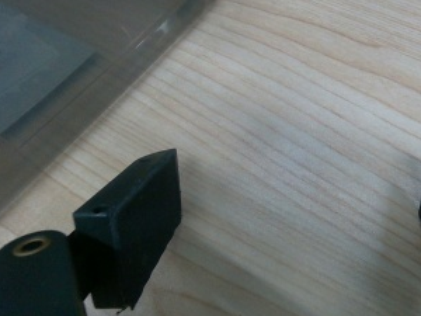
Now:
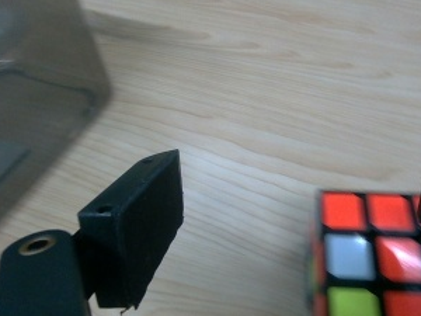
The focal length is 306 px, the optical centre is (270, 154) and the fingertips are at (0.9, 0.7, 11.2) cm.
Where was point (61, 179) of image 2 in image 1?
[141, 107]
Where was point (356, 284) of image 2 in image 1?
out of view
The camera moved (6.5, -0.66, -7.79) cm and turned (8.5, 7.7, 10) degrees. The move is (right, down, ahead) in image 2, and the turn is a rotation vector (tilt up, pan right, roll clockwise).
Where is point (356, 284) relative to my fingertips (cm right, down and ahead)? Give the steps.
In image 1: out of view, so can't triangulate
Depth ≈ 10.3 cm
Right of the camera = (x - centre x) · depth / focal length = (356 - 270) · 10.3 / 306 = 2.9 cm
Down from the camera = (y - centre y) · depth / focal length = (284 - 154) · 10.3 / 306 = 4.4 cm
From the fingertips = (right, down, depth) - fingertips = (2.9, 4.4, 10.3) - (0.9, 0.7, 11.2) = (2.0, 3.7, -0.9) cm
Between the fingers? no
